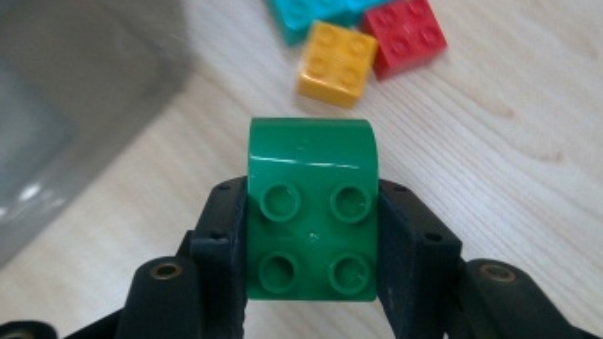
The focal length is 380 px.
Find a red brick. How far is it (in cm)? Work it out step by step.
Position in the image: (406, 32)
Opposite edges: (378, 43), (436, 22)
Size in pixels = √((436 − 378)² + (43 − 22)²) = 62 px
Real size ≈ 3.1 cm
Depth = focal length × real size / size in pixels = 380 × 3.1 / 62 = 19.0 cm
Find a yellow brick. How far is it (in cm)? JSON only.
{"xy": [336, 62], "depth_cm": 18.2}
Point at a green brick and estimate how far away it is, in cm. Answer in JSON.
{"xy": [312, 220], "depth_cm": 10.1}
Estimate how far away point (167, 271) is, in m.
0.074
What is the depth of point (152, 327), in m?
0.058
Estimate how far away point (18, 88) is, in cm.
19.6
